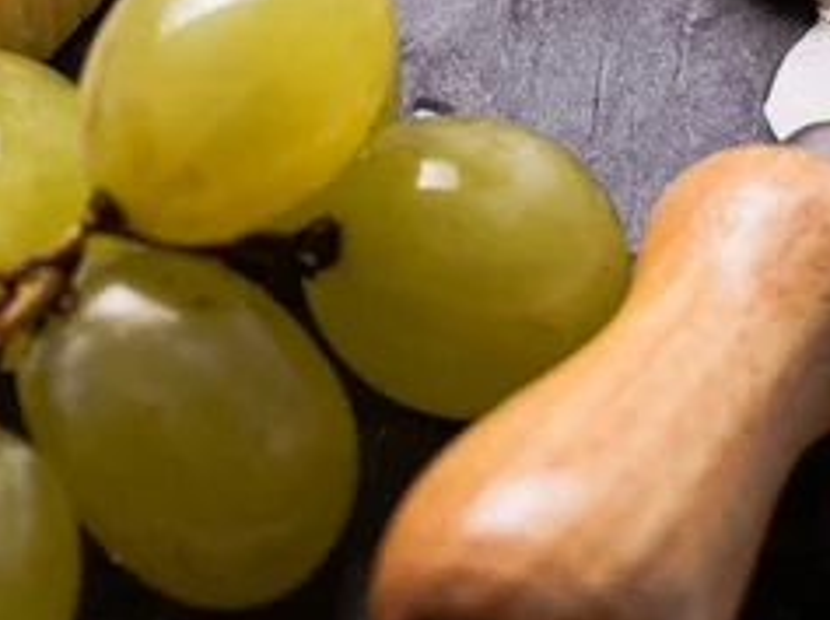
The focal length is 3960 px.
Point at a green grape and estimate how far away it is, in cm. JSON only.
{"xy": [194, 429], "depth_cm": 32.8}
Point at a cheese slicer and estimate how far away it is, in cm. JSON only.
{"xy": [702, 401], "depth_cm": 32.7}
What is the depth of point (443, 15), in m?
0.390
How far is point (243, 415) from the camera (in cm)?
33.0
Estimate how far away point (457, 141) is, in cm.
34.7
